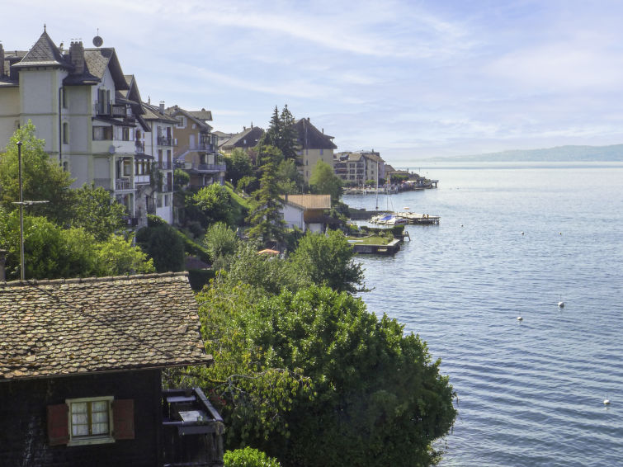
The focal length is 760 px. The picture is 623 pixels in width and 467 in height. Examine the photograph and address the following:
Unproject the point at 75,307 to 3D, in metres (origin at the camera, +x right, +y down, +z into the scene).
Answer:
(-5.70, 1.78, 18.39)

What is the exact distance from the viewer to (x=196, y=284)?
59.6 meters

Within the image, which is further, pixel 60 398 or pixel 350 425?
pixel 350 425

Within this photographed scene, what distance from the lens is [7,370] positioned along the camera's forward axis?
16.1 meters

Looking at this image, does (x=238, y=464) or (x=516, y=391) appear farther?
(x=516, y=391)

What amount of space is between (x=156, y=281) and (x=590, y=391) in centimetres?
3494

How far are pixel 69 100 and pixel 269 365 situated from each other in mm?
36433

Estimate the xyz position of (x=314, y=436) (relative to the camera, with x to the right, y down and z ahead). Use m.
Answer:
(0.13, 7.72, 29.02)

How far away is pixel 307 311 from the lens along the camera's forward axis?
102 feet

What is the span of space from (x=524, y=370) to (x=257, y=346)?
2758 cm

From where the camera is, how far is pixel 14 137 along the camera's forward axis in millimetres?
48188

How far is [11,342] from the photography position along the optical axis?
55.1ft

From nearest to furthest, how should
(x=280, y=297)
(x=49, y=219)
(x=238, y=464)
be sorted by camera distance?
(x=238, y=464) < (x=280, y=297) < (x=49, y=219)

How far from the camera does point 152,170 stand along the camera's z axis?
73500mm

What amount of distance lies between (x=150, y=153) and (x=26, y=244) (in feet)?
146

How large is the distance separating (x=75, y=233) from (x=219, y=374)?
16517 mm

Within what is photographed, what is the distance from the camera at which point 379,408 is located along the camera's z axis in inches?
1150

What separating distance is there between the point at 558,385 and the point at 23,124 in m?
41.4

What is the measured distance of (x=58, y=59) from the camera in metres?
55.3

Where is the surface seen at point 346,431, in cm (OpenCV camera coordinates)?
(135, 753, 2898)

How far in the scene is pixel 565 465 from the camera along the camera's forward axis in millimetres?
36906

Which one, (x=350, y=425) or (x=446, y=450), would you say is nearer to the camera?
(x=350, y=425)

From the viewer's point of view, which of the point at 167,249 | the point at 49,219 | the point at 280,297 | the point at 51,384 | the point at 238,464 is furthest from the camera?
the point at 167,249
